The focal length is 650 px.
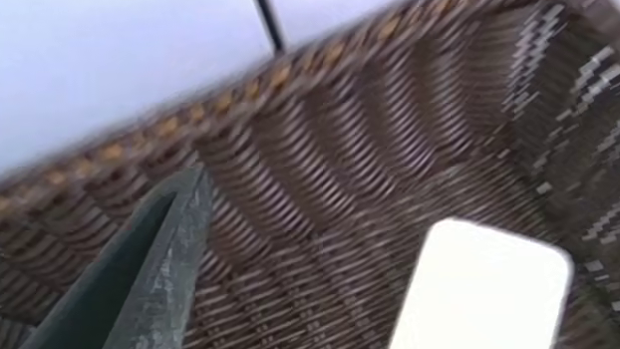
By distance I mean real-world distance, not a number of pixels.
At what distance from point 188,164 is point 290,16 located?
0.212 ft

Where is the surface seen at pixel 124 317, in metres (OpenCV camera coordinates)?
(-0.025, 0.019, 0.088)

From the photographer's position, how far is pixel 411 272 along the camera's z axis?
0.295m

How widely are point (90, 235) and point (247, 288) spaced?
8.3 centimetres

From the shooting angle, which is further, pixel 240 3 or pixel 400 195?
pixel 400 195

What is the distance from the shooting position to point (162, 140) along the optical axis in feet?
0.738

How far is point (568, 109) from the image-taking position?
0.814 feet

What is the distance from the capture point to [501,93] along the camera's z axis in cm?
26.9

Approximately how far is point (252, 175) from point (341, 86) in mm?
51

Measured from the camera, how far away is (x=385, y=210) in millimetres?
306

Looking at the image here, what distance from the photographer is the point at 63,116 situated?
216 mm

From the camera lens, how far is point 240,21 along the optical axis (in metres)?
0.208

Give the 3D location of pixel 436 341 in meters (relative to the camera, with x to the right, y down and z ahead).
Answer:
(0.049, 0.064, 0.241)

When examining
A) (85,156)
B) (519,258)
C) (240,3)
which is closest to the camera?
(240,3)

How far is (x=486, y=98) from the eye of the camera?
27.1 centimetres

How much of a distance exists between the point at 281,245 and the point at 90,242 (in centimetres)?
8.8

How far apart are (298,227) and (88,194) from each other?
9.9 cm

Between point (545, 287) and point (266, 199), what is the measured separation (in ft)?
0.391

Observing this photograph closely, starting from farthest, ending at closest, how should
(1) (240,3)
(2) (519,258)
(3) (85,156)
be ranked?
(2) (519,258)
(3) (85,156)
(1) (240,3)

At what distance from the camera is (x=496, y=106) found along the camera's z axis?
0.904ft

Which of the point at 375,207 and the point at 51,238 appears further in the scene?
the point at 375,207

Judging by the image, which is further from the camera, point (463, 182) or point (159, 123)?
point (463, 182)

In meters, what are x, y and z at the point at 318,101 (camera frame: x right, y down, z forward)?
(0.004, -0.026, 0.237)
